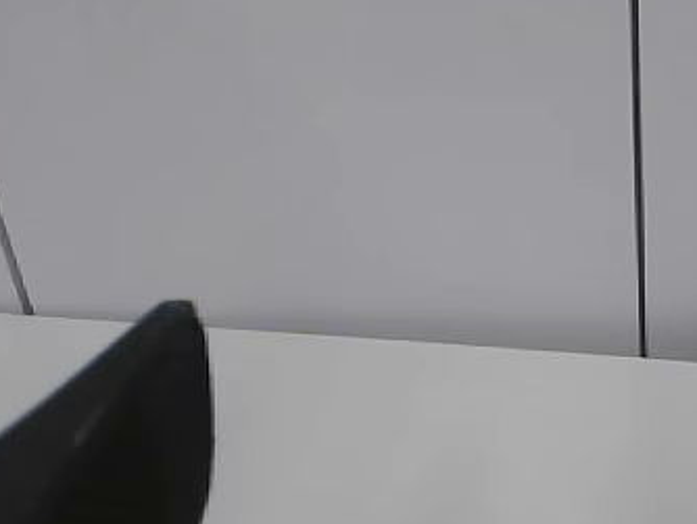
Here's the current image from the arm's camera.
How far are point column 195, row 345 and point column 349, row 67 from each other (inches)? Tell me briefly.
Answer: The distance of point column 195, row 345 from point column 349, row 67 is about 17.8 in.
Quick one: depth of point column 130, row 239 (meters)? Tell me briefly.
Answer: Looking through the camera, point column 130, row 239 is about 0.681 m away.
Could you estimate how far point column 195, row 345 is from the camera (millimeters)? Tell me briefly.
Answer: The estimated depth of point column 195, row 345 from the camera is 119 mm.
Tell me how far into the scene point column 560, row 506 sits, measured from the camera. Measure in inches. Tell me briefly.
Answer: Measured from the camera, point column 560, row 506 is 19.9 in away.
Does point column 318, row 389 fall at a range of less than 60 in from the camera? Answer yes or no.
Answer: Yes
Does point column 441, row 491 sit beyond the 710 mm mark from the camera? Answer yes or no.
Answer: No
